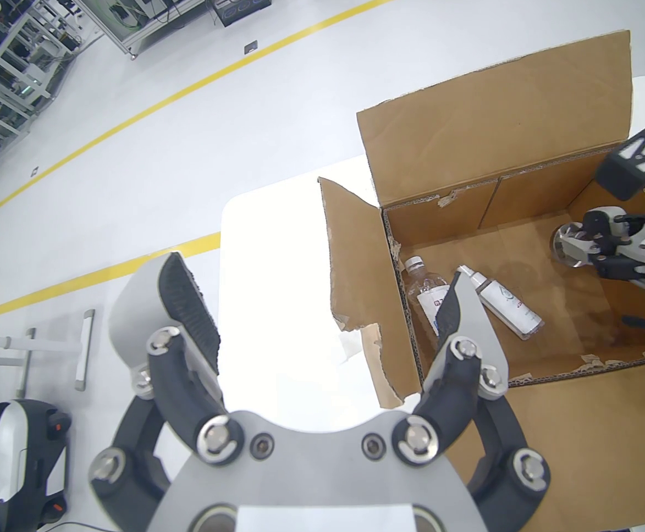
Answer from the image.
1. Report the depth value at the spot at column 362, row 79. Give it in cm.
Roughly 148.5 cm
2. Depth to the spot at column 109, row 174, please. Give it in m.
Roughly 2.035 m
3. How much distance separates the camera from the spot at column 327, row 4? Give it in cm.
Roughly 182.7 cm
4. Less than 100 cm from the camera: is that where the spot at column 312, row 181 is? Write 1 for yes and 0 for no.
1
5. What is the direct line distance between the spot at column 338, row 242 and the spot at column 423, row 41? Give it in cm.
Roughly 182.4 cm
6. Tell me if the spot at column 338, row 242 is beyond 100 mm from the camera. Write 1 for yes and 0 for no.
1
